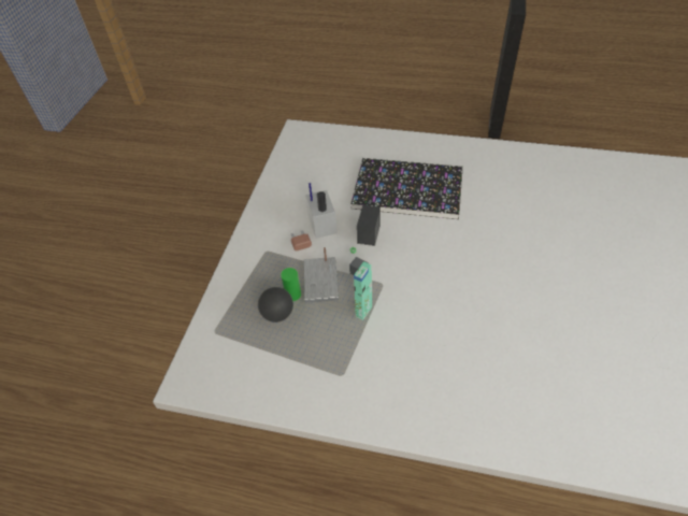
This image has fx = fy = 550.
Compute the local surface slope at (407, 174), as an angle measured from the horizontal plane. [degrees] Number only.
0
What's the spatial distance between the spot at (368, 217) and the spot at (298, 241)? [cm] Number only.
15
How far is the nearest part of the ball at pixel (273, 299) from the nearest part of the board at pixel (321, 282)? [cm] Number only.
3
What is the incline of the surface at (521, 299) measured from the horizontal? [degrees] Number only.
0
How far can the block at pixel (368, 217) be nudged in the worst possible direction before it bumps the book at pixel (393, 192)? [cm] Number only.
4
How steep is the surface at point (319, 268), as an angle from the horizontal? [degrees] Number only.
0
